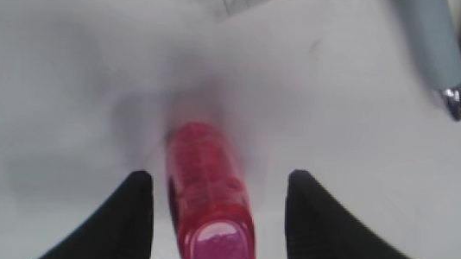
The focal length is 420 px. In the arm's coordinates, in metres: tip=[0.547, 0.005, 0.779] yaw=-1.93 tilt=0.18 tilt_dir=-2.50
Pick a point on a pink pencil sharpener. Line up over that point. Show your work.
Pink pencil sharpener: at (207, 198)
Where the gripper would land: (220, 202)
Error right in the image ≈ -0.006 m
Error up in the image ≈ 0.016 m
Image right, in the arm's axes = (cos(yaw), sin(yaw)) = (cos(-1.93), sin(-1.93)) = (-0.352, -0.936)
Image up, in the arm's axes = (-sin(yaw), cos(yaw)) = (0.936, -0.352)
Move = error right × image right + error up × image up = -0.006 × (-0.352, -0.936) + 0.016 × (0.936, -0.352) = (0.017, 0.000) m
New position = tip + move = (0.547, 0.005) + (0.017, 0.000) = (0.564, 0.005) m
Distance to move = √(0.017² + 0.000²) = 0.017 m
Lined up already (within 0.02 m)? 0.017 < 0.02, so yes
